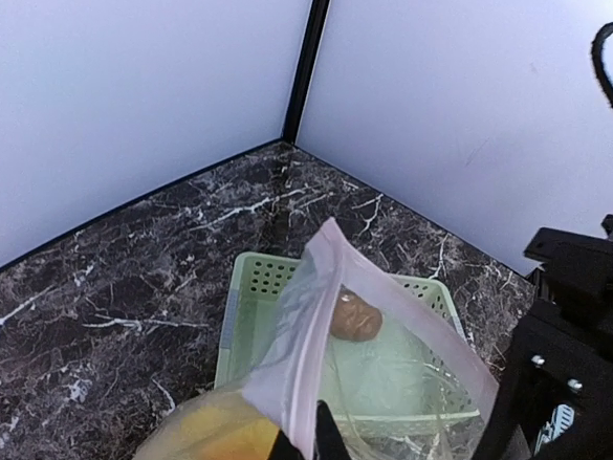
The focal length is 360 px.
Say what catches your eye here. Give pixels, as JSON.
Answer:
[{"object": "zipper", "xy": [311, 350]}]

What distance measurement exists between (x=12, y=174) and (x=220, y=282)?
13.91 inches

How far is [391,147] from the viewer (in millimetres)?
829

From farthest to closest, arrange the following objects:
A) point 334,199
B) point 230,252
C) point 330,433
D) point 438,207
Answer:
point 438,207
point 334,199
point 230,252
point 330,433

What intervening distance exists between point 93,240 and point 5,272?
0.515 feet

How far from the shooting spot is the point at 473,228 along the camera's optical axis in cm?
78.7

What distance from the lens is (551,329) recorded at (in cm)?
11.0

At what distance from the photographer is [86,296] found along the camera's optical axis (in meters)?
0.426

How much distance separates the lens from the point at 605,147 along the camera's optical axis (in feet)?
1.759

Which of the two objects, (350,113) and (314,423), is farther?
(350,113)

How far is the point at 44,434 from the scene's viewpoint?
10.71 inches

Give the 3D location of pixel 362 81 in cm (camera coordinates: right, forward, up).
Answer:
(13.3, 80.0, 35.3)

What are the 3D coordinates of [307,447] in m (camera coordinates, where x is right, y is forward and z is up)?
(0.000, 0.070, -0.049)

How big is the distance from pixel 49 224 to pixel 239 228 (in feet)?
1.075

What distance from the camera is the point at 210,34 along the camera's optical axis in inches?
22.50

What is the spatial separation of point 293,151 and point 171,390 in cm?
64.9

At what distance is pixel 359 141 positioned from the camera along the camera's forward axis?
87.0 centimetres

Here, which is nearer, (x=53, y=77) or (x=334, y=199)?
(x=53, y=77)
